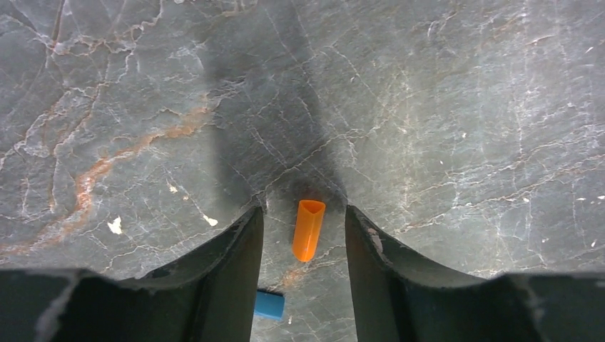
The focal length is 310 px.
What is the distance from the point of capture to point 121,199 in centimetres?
14.6

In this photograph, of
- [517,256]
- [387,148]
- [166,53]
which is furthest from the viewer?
[517,256]

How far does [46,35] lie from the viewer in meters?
0.11

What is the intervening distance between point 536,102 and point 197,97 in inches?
5.75

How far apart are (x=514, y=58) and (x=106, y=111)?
0.17m

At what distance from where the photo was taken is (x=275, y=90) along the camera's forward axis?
12.6cm

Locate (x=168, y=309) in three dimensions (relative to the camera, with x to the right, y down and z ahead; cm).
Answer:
(-2.2, 2.2, 4.8)

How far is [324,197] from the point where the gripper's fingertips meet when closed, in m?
0.01

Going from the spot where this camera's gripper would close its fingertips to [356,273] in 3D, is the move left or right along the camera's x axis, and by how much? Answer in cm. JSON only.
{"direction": "right", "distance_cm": 1.9}

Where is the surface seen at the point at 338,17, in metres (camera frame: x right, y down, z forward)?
(0.012, -0.058, 0.115)

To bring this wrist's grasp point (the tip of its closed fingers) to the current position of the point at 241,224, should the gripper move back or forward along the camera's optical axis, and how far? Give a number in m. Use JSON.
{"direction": "back", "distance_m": 0.036}

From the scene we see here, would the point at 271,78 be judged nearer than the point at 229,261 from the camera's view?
No

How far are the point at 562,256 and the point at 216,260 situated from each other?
199 millimetres

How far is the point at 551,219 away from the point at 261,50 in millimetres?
172

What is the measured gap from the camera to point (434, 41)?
121mm

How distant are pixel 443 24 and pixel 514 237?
0.405 ft

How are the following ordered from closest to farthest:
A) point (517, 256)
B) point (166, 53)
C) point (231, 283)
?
point (231, 283) → point (166, 53) → point (517, 256)

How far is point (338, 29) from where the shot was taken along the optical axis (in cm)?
11.7

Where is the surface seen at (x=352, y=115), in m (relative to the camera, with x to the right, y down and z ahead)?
(0.020, -0.024, 0.133)

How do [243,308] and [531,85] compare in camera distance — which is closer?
[243,308]

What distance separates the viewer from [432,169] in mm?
147

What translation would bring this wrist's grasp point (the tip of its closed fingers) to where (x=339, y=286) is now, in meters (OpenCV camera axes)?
(0.021, 0.048, 0.030)

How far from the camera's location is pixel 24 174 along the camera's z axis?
138mm

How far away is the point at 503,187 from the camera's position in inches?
6.04

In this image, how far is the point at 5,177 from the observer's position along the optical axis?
0.14 metres

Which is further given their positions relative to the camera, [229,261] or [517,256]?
[517,256]

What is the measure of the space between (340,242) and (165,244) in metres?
0.09
